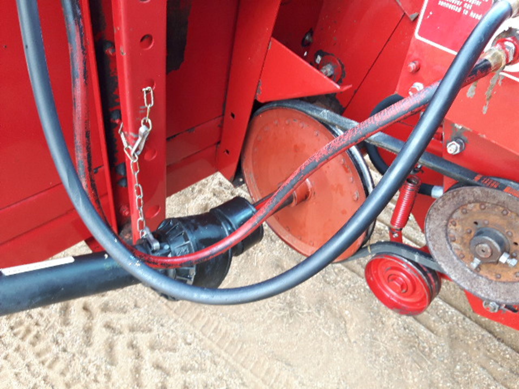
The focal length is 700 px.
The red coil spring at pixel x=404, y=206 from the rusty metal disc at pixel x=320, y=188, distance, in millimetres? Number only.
204
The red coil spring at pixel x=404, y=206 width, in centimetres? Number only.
3.5
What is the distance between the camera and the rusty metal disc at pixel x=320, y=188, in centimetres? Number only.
160.3
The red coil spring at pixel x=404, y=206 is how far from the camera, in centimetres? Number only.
149.8
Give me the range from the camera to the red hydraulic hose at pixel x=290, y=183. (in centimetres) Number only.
122.5
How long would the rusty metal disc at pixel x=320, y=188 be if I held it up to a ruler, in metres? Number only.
0.388
